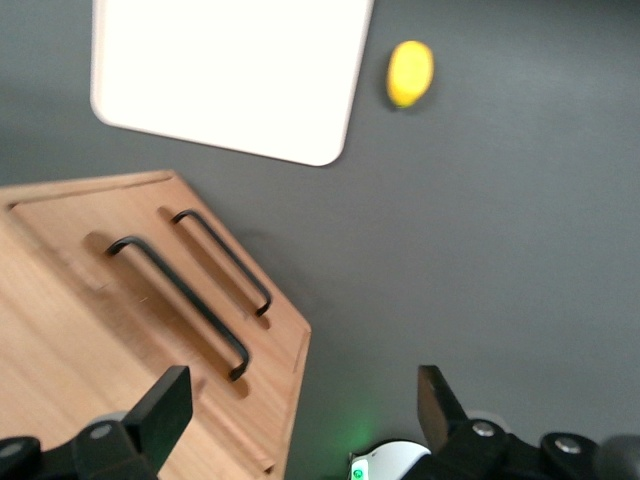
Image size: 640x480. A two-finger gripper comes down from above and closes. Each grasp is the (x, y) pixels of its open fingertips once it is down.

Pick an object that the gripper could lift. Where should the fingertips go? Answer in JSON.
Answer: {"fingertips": [[381, 76], [434, 78]]}

